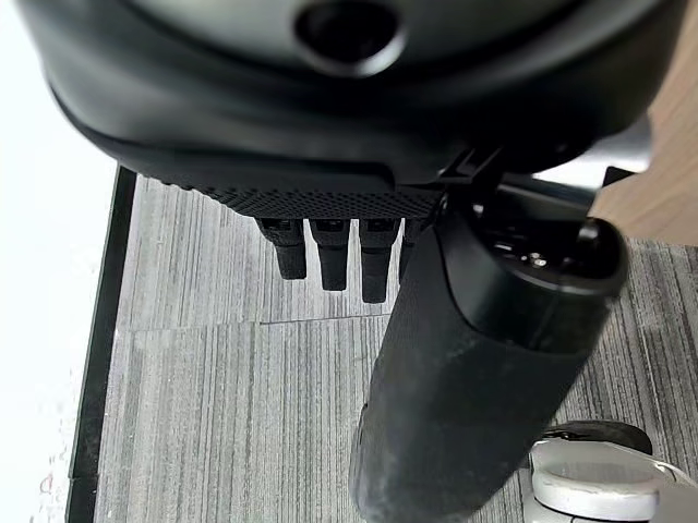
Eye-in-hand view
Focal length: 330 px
Seen from the camera, which is farther off, point (157, 306) or point (285, 363)?
Answer: point (157, 306)
Say the depth of point (661, 119).
Answer: approx. 27.4 centimeters
Please determine whether point (410, 324) is closer to the camera than point (212, 259).
Answer: yep
I'd like to know the distance between point (285, 363) and point (675, 475).
Answer: approx. 51.0 centimeters
Estimate the camera's range to point (675, 475).
Answer: approx. 22.7 centimeters
Tell me how far into the scene point (85, 364) sits, measured from the camera.
Answer: approx. 64.3 centimeters
